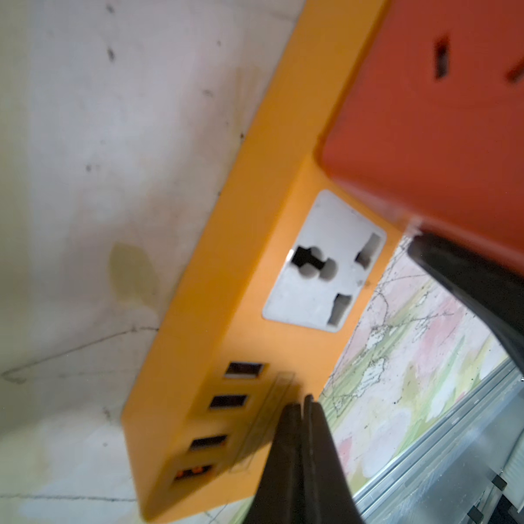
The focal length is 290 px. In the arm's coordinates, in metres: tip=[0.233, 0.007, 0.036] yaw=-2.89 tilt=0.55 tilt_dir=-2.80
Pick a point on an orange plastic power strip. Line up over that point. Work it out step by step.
Orange plastic power strip: at (229, 364)
Going straight down, the gripper lands at: (258, 356)
Offset right in the picture: about -0.021 m
Offset up in the picture: about 0.032 m (as if seen from straight overhead; perspective puts the point's pixel below the landing spot)
Picture right, in the arm's axes = (cos(yaw), sin(yaw)) = (cos(-2.89), sin(-2.89)) = (-0.969, -0.249)
Picture up, in the arm's axes = (-sin(yaw), cos(yaw)) = (0.249, -0.969)
Move = offset right * picture right + offset up * picture up = -0.021 * (-0.969, -0.249) + 0.032 * (0.249, -0.969) = (0.028, -0.026) m
Target = tip + move = (0.233, 0.007) + (0.028, -0.026) = (0.261, -0.019) m
Distance to move = sqrt(0.028^2 + (-0.026)^2) = 0.038 m
Lined up already (within 0.02 m)? 0.038 >= 0.02, so no
